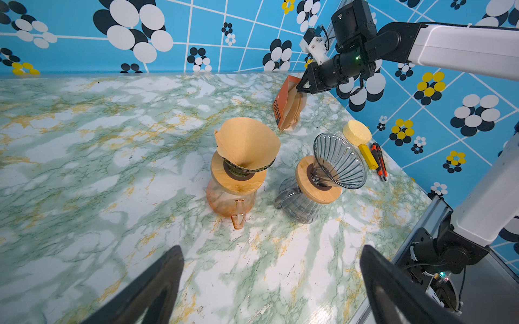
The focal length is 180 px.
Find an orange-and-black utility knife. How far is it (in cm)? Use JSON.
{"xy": [379, 161], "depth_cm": 63.5}
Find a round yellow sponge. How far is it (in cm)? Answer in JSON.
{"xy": [357, 132], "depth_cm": 65.9}
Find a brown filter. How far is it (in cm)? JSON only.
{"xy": [246, 143], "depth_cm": 32.3}
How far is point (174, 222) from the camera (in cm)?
33.0
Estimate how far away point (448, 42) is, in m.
0.282
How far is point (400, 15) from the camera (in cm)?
63.6
